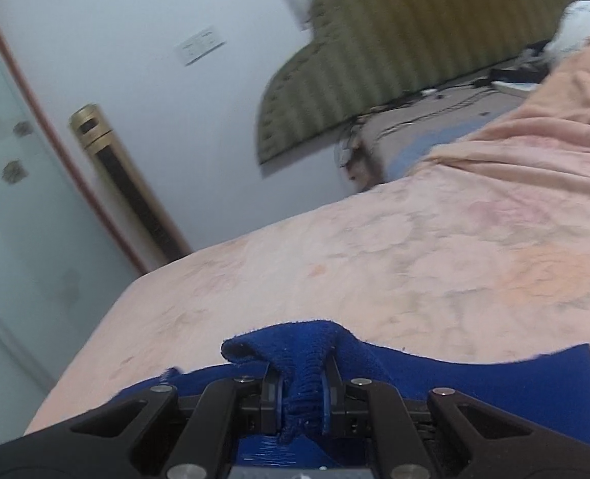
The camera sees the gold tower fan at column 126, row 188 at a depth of 131 cm.
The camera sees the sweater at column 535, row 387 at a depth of 22 cm.
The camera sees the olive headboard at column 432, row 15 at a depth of 116 cm.
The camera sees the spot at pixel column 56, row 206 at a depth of 138 cm.
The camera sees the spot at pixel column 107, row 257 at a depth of 157 cm.
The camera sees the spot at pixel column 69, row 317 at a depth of 124 cm.
